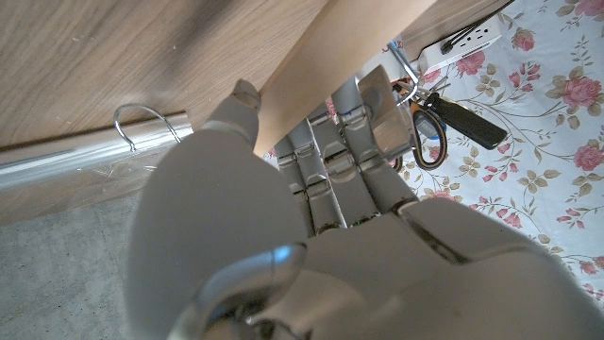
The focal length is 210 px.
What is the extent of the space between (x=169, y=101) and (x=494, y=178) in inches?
28.18

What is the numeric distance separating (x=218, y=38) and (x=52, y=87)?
0.554ft

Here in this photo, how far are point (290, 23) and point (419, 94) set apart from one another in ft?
0.61

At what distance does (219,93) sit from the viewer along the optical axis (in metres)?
0.35

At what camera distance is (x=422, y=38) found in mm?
437

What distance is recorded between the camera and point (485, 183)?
52.7cm

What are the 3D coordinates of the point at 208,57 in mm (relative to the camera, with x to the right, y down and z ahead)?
(-106, -130, 250)

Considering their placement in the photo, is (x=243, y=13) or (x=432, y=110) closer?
(x=243, y=13)

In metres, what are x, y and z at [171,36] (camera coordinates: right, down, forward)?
(-0.121, -0.122, 0.201)

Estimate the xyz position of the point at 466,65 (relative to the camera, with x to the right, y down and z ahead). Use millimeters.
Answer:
(425, -253, 526)

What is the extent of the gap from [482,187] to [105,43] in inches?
29.03

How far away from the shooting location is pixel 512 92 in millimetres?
488

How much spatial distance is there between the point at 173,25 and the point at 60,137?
260mm

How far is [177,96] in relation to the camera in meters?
0.31

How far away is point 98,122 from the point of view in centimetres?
29.8

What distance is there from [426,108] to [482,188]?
1.356 feet

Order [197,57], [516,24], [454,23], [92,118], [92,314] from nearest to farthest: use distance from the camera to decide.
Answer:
[197,57]
[92,118]
[454,23]
[516,24]
[92,314]

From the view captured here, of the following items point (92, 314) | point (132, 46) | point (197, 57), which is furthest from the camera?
point (92, 314)

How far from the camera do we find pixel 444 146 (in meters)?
0.28

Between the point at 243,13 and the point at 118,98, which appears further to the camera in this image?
the point at 118,98

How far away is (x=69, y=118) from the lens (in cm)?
26.6

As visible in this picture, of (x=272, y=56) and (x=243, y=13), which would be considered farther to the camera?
(x=272, y=56)

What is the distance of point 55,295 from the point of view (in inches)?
29.60
